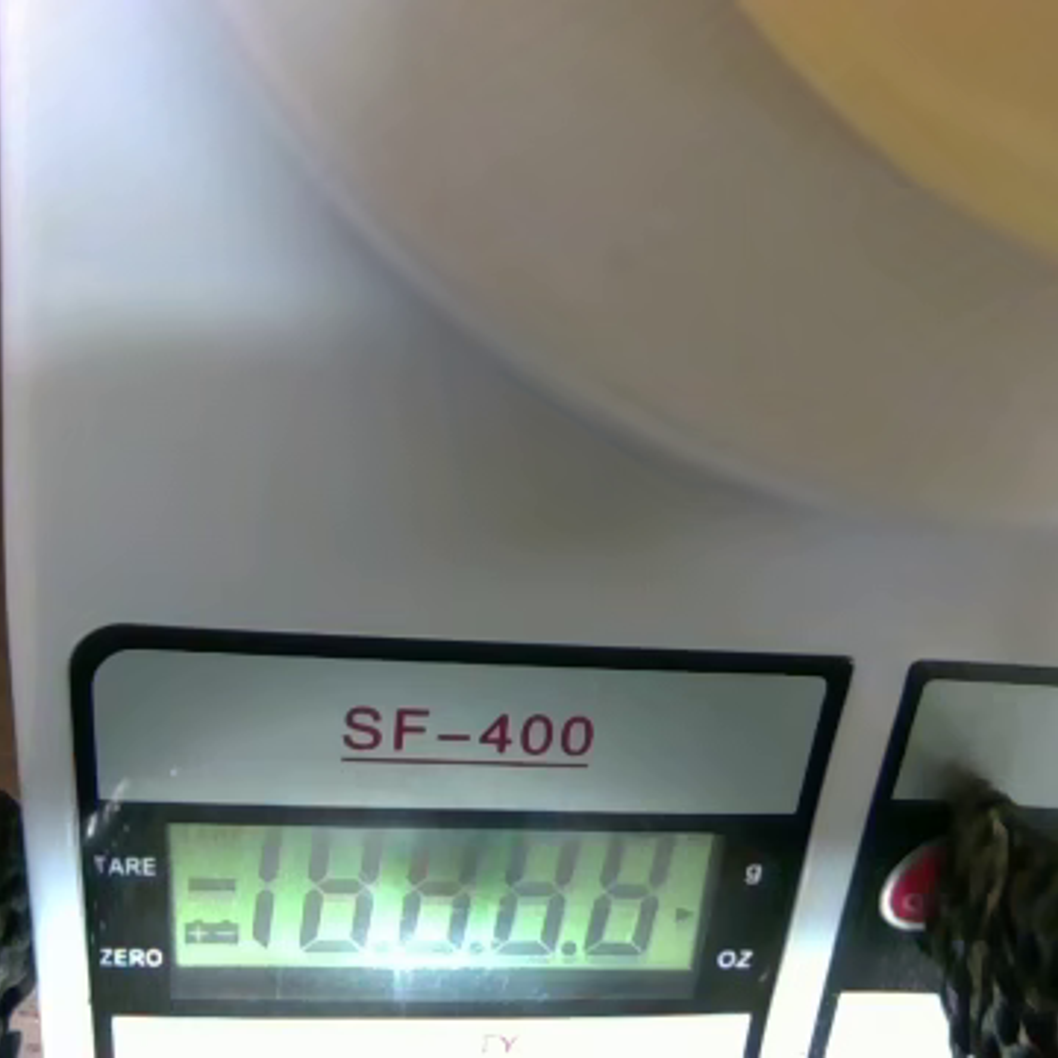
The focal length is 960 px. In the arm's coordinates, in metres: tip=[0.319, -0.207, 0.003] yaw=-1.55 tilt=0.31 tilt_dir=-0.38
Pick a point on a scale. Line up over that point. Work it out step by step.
Scale: at (504, 709)
Where the gripper would land: (497, 868)
Error right in the image ≈ -0.001 m
Error up in the image ≈ 0.020 m
Image right, in the arm's axes = (cos(yaw), sin(yaw)) = (cos(-1.55), sin(-1.55)) = (0.021, -1.000)
Image up, in the arm's axes = (-sin(yaw), cos(yaw)) = (1.000, 0.021)
Move = error right × image right + error up × image up = -0.001 × (0.021, -1.000) + 0.020 × (1.000, 0.021) = (0.020, 0.001) m
Target = tip + move = (0.319, -0.207) + (0.020, 0.001) = (0.339, -0.206) m
Distance to move = √(0.020² + 0.001²) = 0.02002 m
Lined up before moving (within 0.02 m)? 0.02002 ≥ 0.02, so no
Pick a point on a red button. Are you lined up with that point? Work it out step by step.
Red button: at (915, 877)
Where the gripper would land: (497, 868)
Error right in the image ≈ 0.041 m
Error up in the image ≈ -0.001 m
Image right, in the arm's axes = (cos(yaw), sin(yaw)) = (cos(-1.55), sin(-1.55)) = (0.021, -1.000)
Image up, in the arm's axes = (-sin(yaw), cos(yaw)) = (1.000, 0.021)
Move = error right × image right + error up × image up = 0.041 × (0.021, -1.000) + (-0.001) × (1.000, 0.021) = (0.000, -0.041) m
Target = tip + move = (0.319, -0.207) + (0.000, -0.041) = (0.319, -0.248) m
Distance to move = √(0.000² + (-0.041)²) = 0.041 m
Lined up (within 0.02 m)? 0.041 ≥ 0.02, so no
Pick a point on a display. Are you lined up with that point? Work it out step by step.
Display: at (301, 897)
Where the gripper would land: (497, 868)
Error right in the image ≈ -0.019 m
Error up in the image ≈ 0.000 m
Image right, in the arm's axes = (cos(yaw), sin(yaw)) = (cos(-1.55), sin(-1.55)) = (0.021, -1.000)
Image up, in the arm's axes = (-sin(yaw), cos(yaw)) = (1.000, 0.021)
Move = error right × image right + error up × image up = -0.019 × (0.021, -1.000) + 0.000 × (1.000, 0.021) = (0.000, 0.019) m
Target = tip + move = (0.319, -0.207) + (0.000, 0.019) = (0.319, -0.188) m
Distance to move = √(0.000² + 0.019²) = 0.019 m
Lined up (within 0.02 m)? 0.019 < 0.02, so yes
